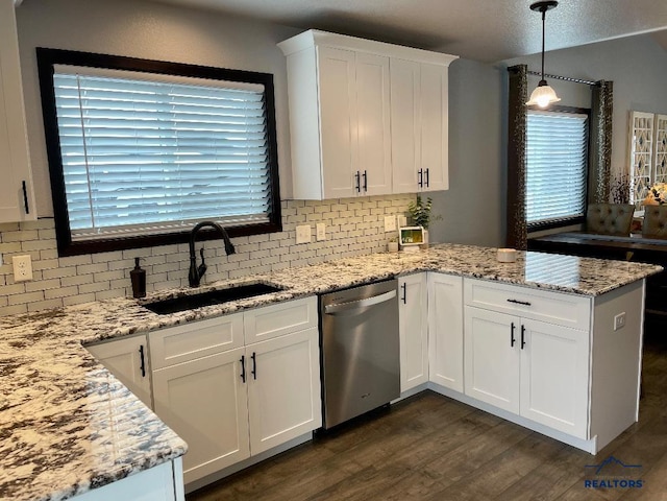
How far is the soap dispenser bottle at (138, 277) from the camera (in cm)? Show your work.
Endpoints: (138, 257), (137, 298)
Actual span ≈ 21.8 cm
Span in pixels = √((138 − 137)² + (298 − 257)²) = 41 px
Focal length ≈ 510 px
Distance from the camera = focal length × actual span ÷ span in pixels = 510 × 21.8 ÷ 41 = 271.2 cm
